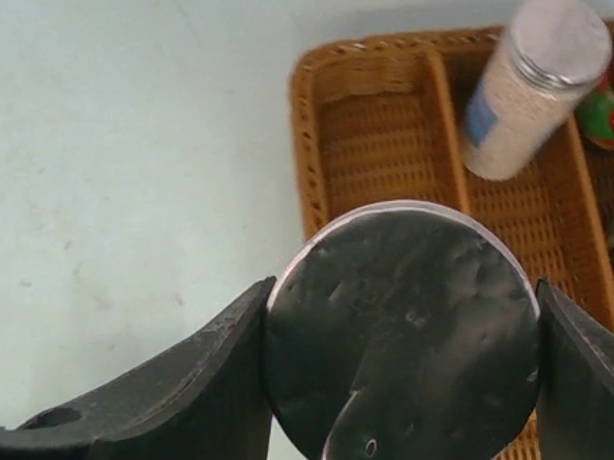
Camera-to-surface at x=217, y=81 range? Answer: roughly 50.8 cm
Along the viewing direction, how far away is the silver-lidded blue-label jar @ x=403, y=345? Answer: roughly 11.8 cm
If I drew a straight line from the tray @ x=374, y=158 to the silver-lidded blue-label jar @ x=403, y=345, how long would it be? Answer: roughly 35.9 cm
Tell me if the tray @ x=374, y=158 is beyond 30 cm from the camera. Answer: yes
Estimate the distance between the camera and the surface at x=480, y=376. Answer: roughly 11.6 cm
